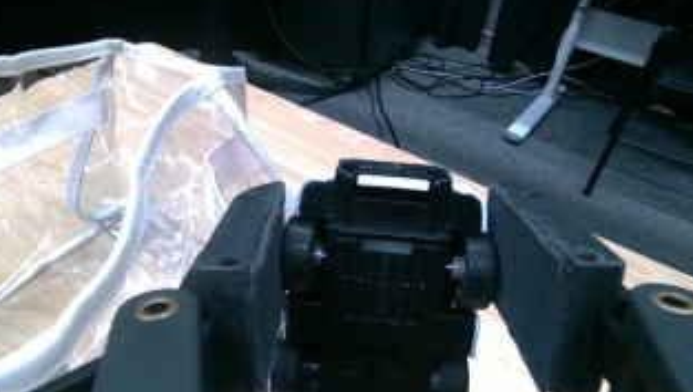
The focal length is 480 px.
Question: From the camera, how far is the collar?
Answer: The camera can't see the collar from here.

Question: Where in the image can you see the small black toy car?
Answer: <381, 289>

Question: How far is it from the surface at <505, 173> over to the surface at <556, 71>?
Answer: ~20.0 inches

